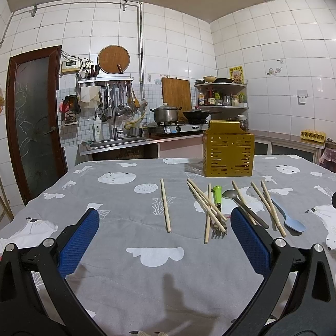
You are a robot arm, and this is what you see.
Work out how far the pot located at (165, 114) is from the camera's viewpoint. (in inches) around 58.2 inches
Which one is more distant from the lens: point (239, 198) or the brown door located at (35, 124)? the brown door located at (35, 124)
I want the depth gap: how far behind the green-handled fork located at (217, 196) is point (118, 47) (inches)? around 39.9 inches
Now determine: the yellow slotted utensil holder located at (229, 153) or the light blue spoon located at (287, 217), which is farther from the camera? the yellow slotted utensil holder
